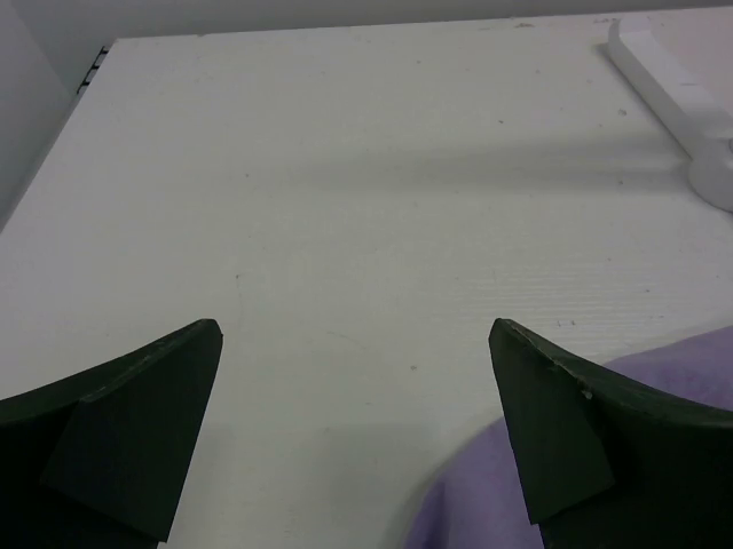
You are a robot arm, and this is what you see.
Q1. camera to pixel x=365, y=241 distance pls
(A) 157.0 centimeters (B) 89.3 centimeters (C) 50.8 centimeters (D) 28.9 centimeters
A1. D

Q2. Which is at less depth: pixel x=597, y=450 or pixel x=289, y=432?
(A) pixel x=597, y=450 (B) pixel x=289, y=432
A2. A

Q3. Estimate depth: pixel x=49, y=287.
(A) 28.2 centimeters (B) 114.7 centimeters (C) 56.9 centimeters (D) 231.3 centimeters
A3. A

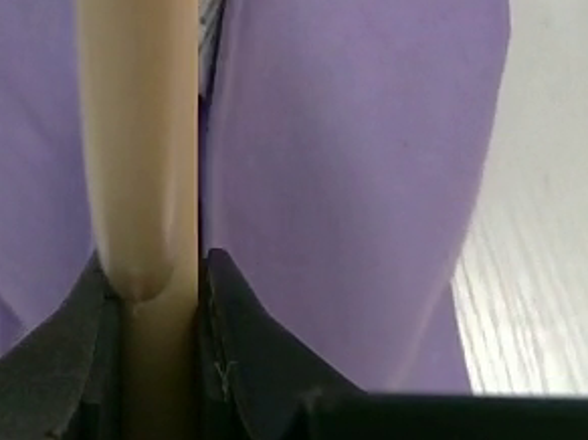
Q4. camera to pixel x=471, y=338 distance pls
(A) 29.3 centimeters (B) 14.1 centimeters (C) 60.6 centimeters (D) 6.8 centimeters
A4. A

Q5. Which is at less depth: pixel x=128, y=241 or pixel x=380, y=325?
(A) pixel x=128, y=241 (B) pixel x=380, y=325
A5. A

Q6. Estimate depth: pixel x=245, y=124.
(A) 11.9 centimeters (B) 2.9 centimeters (C) 24.3 centimeters (D) 5.8 centimeters
A6. C

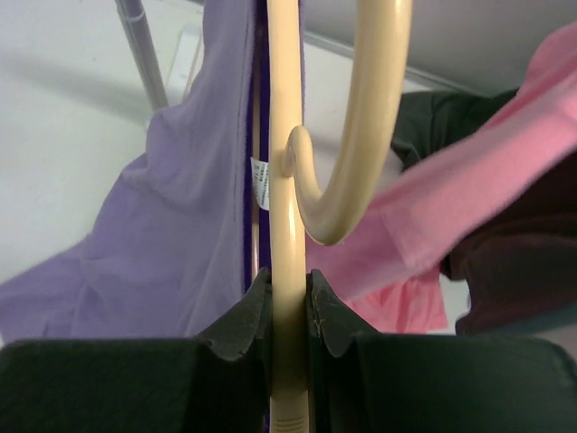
Q7. camera to pixel x=557, y=235 distance pls
(A) 60.8 centimeters (B) 32.0 centimeters (C) 115.5 centimeters
A7. B

Q8. Which is at less depth: pixel x=427, y=184 or pixel x=331, y=159?
(A) pixel x=427, y=184 (B) pixel x=331, y=159
A8. A

Q9. Estimate depth: pixel x=426, y=244.
(A) 11.8 centimeters (B) 21.4 centimeters
A9. B

